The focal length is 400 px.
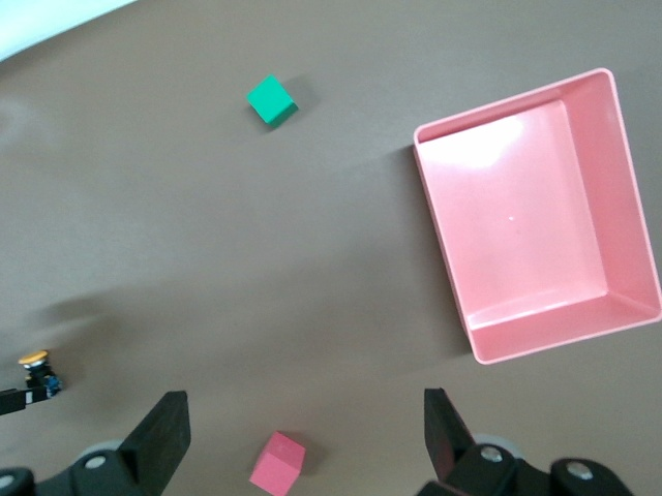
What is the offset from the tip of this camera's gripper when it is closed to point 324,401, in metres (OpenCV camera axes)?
(-0.005, 0.191, 0.494)

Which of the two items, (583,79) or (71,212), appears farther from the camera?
(71,212)

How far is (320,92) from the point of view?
1.932ft

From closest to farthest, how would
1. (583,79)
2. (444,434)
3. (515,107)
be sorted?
(444,434) < (583,79) < (515,107)

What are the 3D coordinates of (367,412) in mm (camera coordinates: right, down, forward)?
(56, 268, 655)

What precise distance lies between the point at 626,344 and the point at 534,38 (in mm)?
474

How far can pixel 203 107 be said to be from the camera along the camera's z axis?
1.984 ft

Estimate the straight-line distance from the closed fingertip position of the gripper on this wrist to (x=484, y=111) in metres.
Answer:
0.456

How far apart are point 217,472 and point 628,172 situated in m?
0.772

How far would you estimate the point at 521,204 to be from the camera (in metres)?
0.588

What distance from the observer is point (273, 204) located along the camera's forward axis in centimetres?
61.8

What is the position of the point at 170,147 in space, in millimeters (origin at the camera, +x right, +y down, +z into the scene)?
(-253, -159, 617)

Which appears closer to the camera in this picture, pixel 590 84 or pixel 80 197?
pixel 590 84

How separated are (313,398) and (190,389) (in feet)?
0.687

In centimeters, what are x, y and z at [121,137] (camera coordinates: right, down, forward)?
(-33.1, -17.5, 62.0)

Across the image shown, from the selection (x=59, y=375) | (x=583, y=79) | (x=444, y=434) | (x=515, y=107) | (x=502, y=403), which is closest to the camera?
(x=444, y=434)

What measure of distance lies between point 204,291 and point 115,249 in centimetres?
16.1

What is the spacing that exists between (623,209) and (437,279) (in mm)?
258

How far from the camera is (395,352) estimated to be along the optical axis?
637 mm

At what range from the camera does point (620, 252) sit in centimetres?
54.5

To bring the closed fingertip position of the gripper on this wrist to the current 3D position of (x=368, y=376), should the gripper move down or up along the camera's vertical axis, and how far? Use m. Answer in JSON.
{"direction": "down", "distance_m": 0.146}

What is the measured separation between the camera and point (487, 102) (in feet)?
1.882

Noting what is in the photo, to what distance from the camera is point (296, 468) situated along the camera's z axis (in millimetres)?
615

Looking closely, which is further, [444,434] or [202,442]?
[202,442]

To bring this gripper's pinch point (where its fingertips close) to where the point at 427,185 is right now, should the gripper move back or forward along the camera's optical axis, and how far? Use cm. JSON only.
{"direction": "forward", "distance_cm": 34.0}

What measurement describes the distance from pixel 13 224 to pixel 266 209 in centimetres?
42.4

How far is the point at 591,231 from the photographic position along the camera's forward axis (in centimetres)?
58.6
